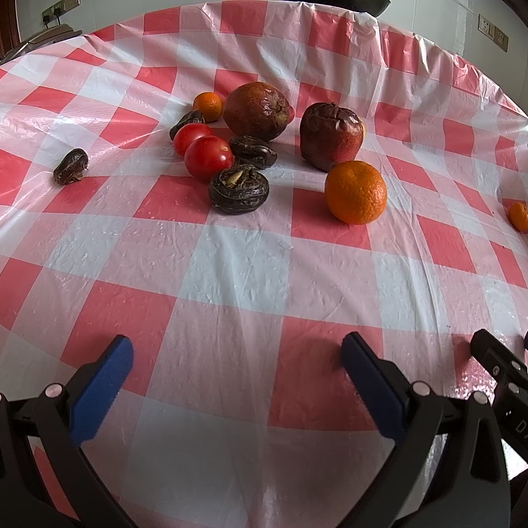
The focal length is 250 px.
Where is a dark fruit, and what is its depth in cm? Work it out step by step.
Pixel: (237, 189)
Edges: (209, 195), (268, 183)
Size in the image = sqrt((268 - 209)**2 + (195 - 183)**2) = 60 px
Real size ~ 4.1 cm
Depth = focal length * real size / size in the image = 250 * 4.1 / 60 = 17.1 cm
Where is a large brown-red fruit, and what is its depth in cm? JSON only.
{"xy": [255, 109], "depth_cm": 19.7}
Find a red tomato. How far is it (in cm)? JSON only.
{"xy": [208, 154], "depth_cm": 17.1}
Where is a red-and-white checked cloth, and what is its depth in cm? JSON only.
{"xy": [237, 420], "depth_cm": 9.5}
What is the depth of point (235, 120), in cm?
21.4
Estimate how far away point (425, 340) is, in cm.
11.1
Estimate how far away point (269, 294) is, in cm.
13.3
